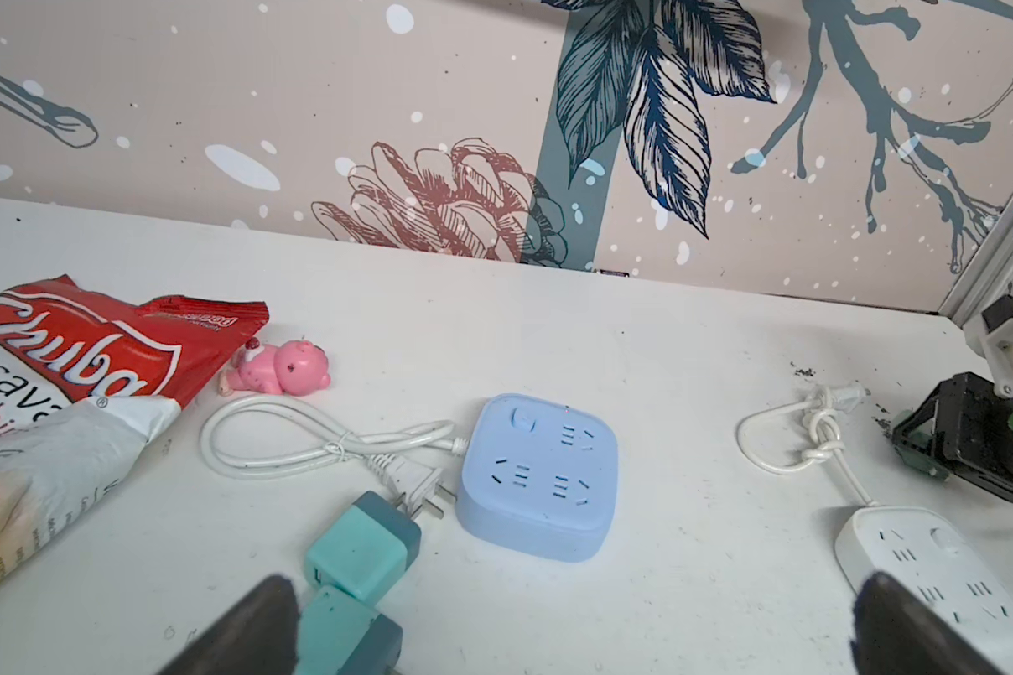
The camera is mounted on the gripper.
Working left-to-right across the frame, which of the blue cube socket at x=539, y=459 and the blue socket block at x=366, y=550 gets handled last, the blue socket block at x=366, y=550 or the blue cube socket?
the blue cube socket
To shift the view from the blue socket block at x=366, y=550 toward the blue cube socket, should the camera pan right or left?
right
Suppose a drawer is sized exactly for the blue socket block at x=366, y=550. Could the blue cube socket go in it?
no
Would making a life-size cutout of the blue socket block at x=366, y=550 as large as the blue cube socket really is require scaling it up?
yes
